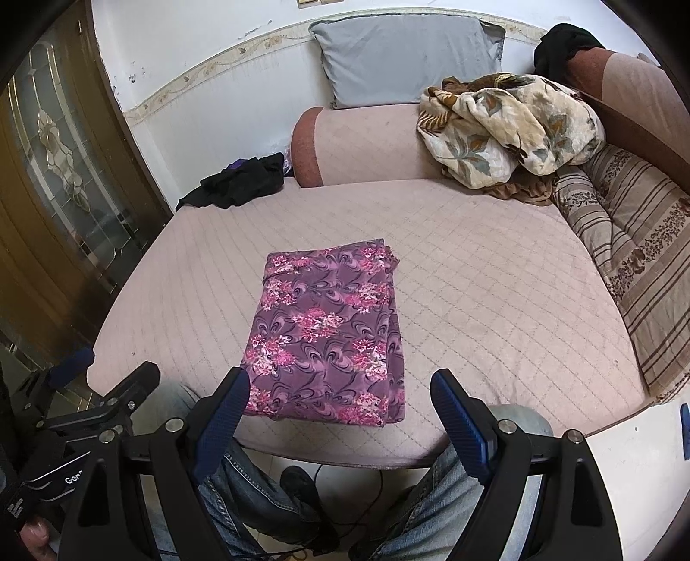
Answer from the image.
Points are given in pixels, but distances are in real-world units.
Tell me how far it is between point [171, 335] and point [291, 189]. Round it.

In the real scene, point [171, 335] and point [291, 189] are separated by 57 centimeters, point to point.

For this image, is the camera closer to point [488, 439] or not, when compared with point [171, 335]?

Yes

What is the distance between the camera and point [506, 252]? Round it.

The range from the camera to point [506, 252] is 44 centimeters.

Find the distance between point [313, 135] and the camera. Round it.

The camera is separated from point [313, 135] by 72 centimeters.

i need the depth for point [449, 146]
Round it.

Point [449, 146] has a depth from the camera of 58 centimeters.

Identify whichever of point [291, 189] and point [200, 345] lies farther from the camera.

Between point [291, 189] and point [200, 345], the one lying at greater depth is point [291, 189].

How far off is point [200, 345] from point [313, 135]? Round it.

Point [200, 345] lies at a distance from point [313, 135] of about 68 centimeters.

